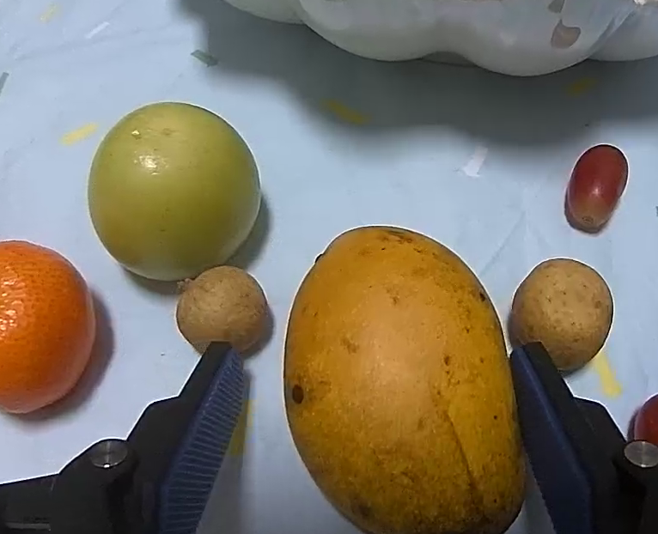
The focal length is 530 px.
(1) Guess how far the spot at pixel [342, 244] is from the lens.
Solution: 118 mm
(2) Given the spot at pixel [412, 107] and the spot at pixel [86, 49], return the one closer to the camera.
Solution: the spot at pixel [412, 107]
(3) Depth estimate for the spot at pixel [382, 503], please.
Solution: 92 mm
(4) i need the depth for the spot at pixel [386, 493]
Solution: 92 mm
(5) how far away is the spot at pixel [603, 450] from the camera in this shot
Solution: 76 mm
(6) For this image, determine the depth of the spot at pixel [145, 239].
Solution: 124 mm
(7) distance the spot at pixel [412, 107] and the spot at pixel [603, 450]
Solution: 133 mm
